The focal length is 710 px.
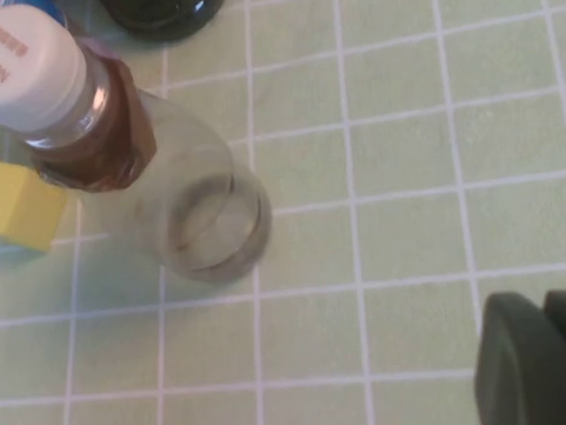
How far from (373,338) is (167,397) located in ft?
0.348

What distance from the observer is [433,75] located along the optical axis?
1.212ft

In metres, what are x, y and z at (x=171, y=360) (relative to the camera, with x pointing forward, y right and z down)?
(0.358, -0.056, 0.075)

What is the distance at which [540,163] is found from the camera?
0.340 m

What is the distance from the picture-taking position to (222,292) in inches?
14.28

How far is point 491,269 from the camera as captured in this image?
32.9 cm

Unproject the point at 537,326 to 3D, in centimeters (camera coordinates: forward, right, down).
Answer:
(9.3, 3.3, 1.5)

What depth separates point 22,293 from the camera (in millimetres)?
396

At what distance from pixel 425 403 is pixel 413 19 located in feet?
0.649

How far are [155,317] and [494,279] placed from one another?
16.9cm

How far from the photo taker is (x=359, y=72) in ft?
1.254

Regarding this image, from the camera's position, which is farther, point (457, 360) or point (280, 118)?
point (280, 118)

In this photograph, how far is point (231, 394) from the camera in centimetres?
34.3

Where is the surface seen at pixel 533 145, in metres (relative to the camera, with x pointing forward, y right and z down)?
(0.343, 0.119, -0.032)

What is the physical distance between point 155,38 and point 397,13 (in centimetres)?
14.1

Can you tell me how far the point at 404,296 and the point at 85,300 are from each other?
0.560 ft

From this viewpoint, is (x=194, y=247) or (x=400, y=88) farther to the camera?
(x=400, y=88)

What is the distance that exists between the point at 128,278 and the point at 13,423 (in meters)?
0.094

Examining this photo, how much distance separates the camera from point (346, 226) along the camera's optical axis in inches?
14.01

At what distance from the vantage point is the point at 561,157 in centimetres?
33.8
